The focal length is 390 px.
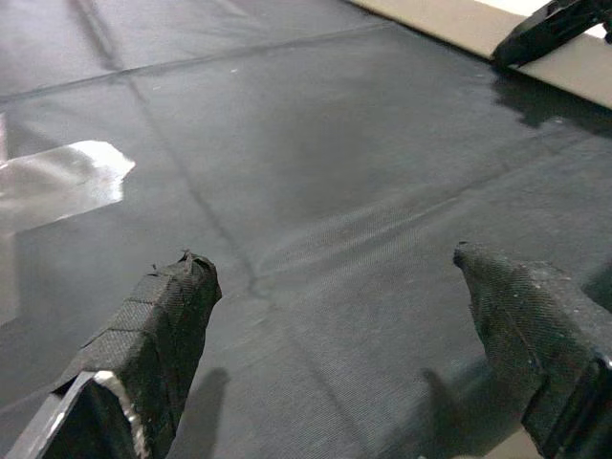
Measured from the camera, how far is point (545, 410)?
7.0 centimetres

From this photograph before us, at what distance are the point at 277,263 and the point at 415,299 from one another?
0.07 m

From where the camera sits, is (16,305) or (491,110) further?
(491,110)

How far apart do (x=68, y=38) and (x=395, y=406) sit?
0.41m

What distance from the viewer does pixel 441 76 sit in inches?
13.21

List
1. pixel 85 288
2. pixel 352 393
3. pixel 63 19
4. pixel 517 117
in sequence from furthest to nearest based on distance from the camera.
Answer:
pixel 63 19, pixel 517 117, pixel 85 288, pixel 352 393

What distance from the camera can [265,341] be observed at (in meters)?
0.18

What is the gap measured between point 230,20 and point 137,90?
0.15m

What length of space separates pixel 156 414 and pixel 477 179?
23.7 centimetres

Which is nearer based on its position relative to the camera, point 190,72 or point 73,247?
point 73,247

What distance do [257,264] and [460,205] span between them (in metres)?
0.13

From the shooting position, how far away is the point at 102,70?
32.2 centimetres

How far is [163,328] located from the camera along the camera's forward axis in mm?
73

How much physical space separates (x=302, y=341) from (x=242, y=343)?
0.089 ft

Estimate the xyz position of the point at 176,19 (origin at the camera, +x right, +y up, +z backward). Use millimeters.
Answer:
(-137, 210, -391)

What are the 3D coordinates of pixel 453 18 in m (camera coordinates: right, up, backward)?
(0.131, 0.194, -0.362)

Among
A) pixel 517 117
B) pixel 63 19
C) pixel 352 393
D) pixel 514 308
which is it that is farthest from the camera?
pixel 63 19

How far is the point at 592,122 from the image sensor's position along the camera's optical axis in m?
0.30

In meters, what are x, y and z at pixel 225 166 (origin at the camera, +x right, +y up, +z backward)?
(-0.056, 0.039, -0.251)

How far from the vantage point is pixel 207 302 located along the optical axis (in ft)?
0.32

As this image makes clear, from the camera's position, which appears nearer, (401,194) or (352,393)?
(352,393)

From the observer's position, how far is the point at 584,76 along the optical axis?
306 mm

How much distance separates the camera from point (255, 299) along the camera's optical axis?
190 millimetres
